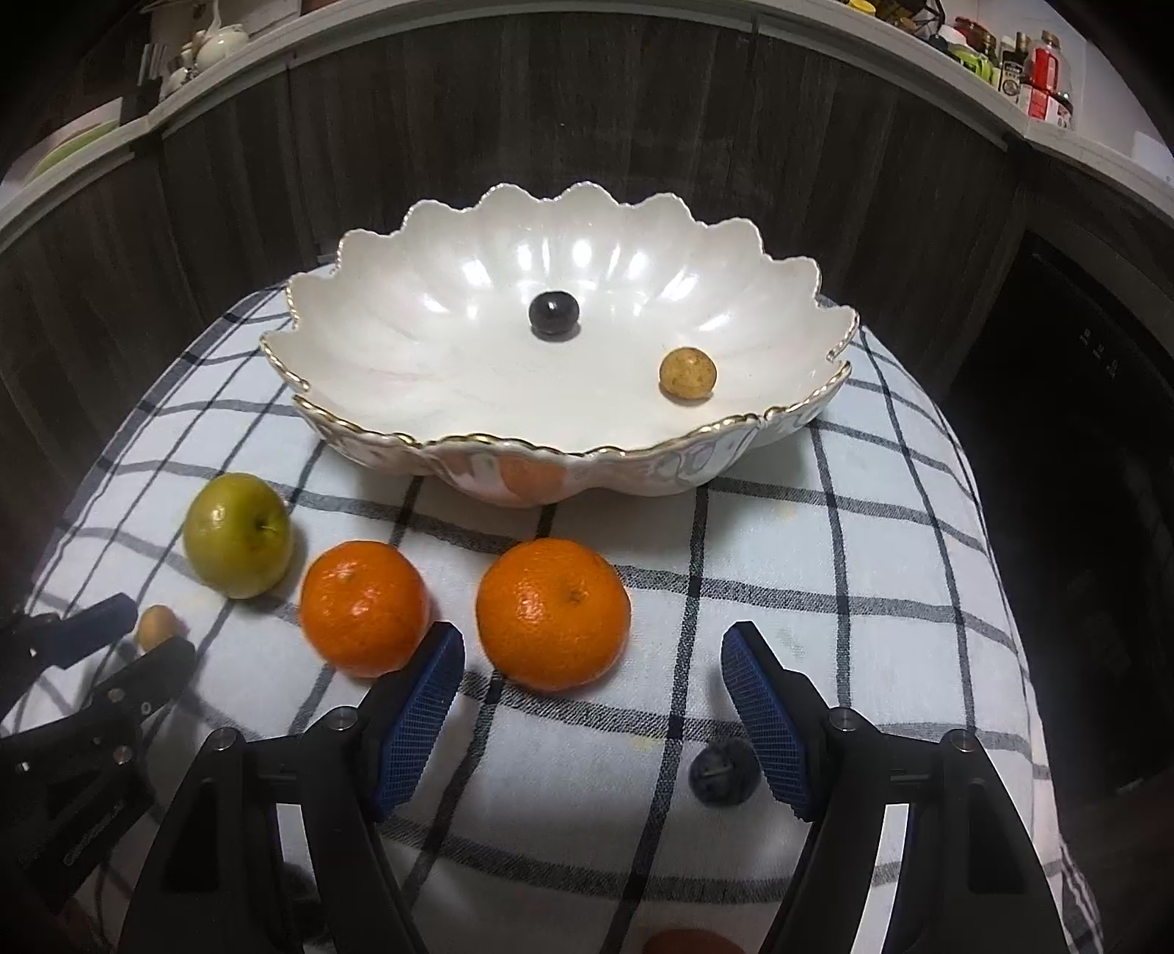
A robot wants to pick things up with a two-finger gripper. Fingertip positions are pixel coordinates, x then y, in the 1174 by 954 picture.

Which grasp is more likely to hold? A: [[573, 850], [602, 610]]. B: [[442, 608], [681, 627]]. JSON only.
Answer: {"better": "B", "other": "finger_hits_object"}

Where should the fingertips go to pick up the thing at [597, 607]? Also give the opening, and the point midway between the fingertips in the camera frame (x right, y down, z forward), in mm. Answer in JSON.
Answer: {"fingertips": [[453, 644], [660, 618]], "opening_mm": 68, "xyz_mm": [-11, 41, 140]}

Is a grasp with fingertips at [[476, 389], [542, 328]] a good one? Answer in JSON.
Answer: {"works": false, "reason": "finger_hits_object"}

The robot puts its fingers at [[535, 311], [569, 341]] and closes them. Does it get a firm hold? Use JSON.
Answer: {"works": true}

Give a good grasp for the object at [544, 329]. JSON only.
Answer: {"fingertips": [[506, 320], [602, 318]]}

